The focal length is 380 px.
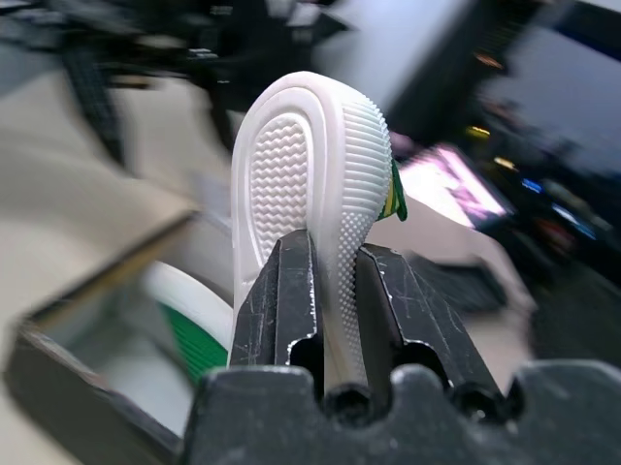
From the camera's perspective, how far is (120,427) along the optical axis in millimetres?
158

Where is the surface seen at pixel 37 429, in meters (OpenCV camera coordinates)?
(-0.129, 0.096, 0.182)

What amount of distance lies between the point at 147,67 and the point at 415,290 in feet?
0.630

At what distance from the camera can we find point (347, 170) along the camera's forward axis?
0.295ft

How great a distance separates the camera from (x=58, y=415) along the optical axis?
0.174m

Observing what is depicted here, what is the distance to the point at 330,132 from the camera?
9.2 centimetres

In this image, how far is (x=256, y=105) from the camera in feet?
0.382

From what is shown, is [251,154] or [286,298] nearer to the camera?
[286,298]

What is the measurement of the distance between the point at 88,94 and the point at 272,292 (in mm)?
170

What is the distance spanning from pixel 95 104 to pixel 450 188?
85.1 centimetres

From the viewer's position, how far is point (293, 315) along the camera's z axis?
0.210 feet

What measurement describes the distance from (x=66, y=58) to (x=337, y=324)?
182mm

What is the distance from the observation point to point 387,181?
9.5 cm

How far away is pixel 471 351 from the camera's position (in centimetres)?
6.2

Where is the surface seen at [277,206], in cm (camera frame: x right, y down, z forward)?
(-0.7, -0.7, 10.3)

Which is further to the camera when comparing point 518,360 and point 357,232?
point 518,360

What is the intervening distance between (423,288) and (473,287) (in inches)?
19.79

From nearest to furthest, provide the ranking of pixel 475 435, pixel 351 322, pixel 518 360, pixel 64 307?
pixel 475 435 < pixel 351 322 < pixel 64 307 < pixel 518 360

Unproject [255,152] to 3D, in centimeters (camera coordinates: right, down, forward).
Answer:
(-1.4, -2.2, 10.9)

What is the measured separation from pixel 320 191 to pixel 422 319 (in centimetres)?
3.9

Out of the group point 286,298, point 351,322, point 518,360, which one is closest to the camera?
point 286,298

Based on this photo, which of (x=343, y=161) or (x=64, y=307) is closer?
(x=343, y=161)

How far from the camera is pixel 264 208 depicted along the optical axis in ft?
0.350
